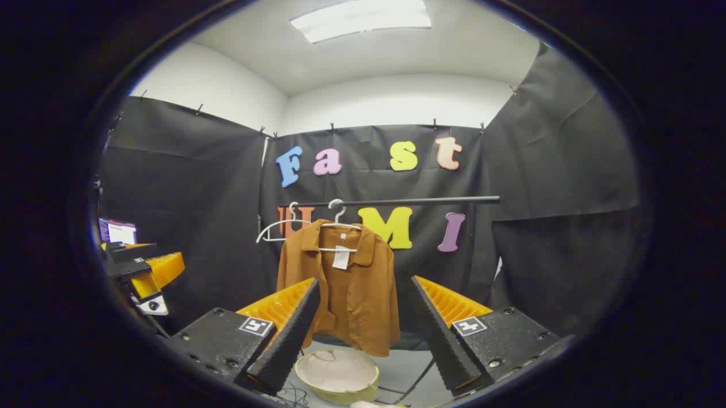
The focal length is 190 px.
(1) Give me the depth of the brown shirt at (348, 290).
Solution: 60.4 cm
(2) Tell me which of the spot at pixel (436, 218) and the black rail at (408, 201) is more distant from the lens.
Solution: The spot at pixel (436, 218)
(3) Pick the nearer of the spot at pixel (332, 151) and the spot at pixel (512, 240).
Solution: The spot at pixel (512, 240)
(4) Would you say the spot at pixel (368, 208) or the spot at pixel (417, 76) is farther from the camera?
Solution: The spot at pixel (417, 76)
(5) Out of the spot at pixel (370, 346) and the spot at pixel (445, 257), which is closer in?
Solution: The spot at pixel (370, 346)
